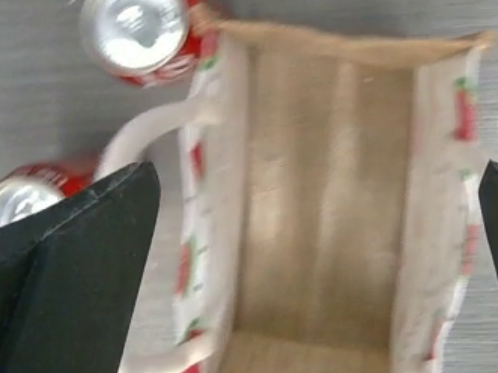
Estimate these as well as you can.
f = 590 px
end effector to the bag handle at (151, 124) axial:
0.050 metres.
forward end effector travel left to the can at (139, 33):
0.142 metres.
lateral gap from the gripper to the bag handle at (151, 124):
Left: 0.061 metres.
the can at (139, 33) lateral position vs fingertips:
Left: 0.094 metres.
